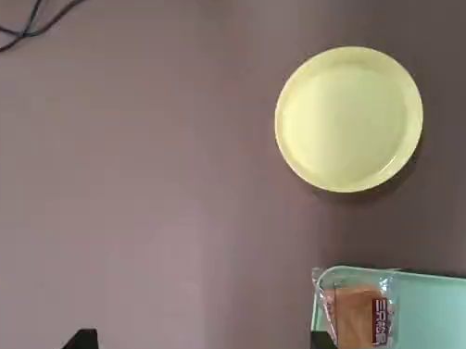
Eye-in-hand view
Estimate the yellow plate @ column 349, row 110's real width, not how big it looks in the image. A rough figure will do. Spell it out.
Nineteen centimetres
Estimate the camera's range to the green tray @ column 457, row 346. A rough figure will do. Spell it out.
Forty-eight centimetres
